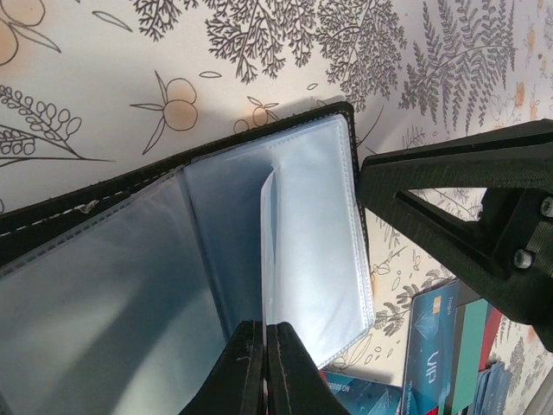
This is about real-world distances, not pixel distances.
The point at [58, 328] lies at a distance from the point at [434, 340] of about 8.8in.
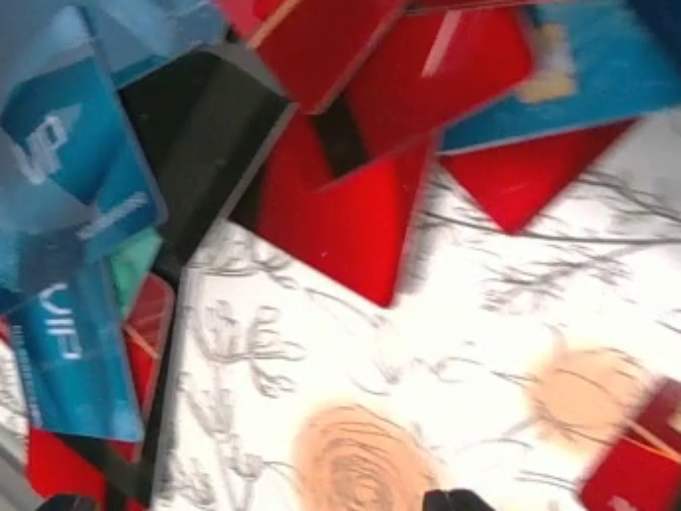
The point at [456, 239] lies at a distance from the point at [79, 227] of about 3.9in.
